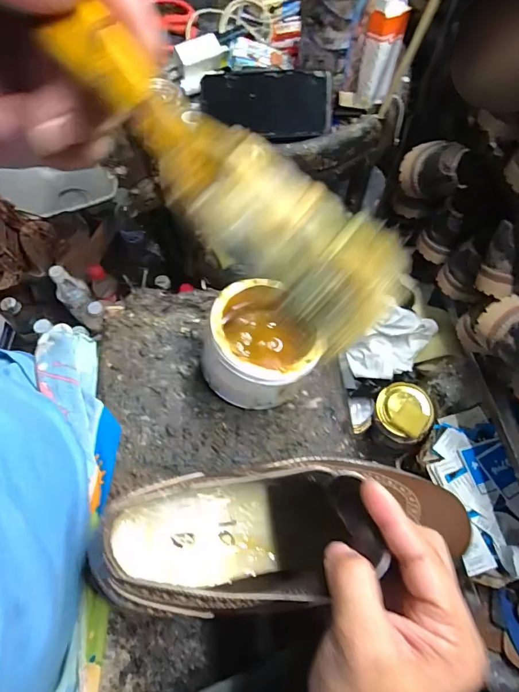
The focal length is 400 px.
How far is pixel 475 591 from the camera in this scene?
2.206 ft

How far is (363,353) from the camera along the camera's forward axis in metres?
0.786

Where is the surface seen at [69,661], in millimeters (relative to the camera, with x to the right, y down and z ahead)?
(-132, 219, 278)

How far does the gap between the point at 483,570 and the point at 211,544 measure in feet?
1.866

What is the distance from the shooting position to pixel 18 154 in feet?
0.566

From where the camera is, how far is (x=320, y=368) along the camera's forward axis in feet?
1.462

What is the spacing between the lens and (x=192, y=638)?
0.302 metres

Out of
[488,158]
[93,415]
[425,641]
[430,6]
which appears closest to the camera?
[425,641]

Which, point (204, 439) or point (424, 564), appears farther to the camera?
point (204, 439)

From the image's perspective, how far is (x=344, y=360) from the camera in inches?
31.58

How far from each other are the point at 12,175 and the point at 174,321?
0.935m

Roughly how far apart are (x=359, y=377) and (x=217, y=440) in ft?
1.535

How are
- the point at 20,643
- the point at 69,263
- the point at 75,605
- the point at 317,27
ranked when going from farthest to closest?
the point at 69,263 > the point at 317,27 > the point at 75,605 > the point at 20,643

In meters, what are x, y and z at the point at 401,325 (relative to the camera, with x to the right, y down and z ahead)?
(0.258, -0.038, 0.732)

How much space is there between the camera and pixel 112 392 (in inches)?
15.09

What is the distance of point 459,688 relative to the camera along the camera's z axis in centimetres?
17.9

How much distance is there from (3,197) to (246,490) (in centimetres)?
106.4

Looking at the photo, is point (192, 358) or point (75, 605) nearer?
point (75, 605)

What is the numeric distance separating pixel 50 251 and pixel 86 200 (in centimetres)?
23.1

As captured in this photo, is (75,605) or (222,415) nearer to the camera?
(75,605)

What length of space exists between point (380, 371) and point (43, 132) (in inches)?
27.87

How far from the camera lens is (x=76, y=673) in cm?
27.8

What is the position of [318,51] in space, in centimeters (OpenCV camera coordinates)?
(7.0, -34.6, 47.1)
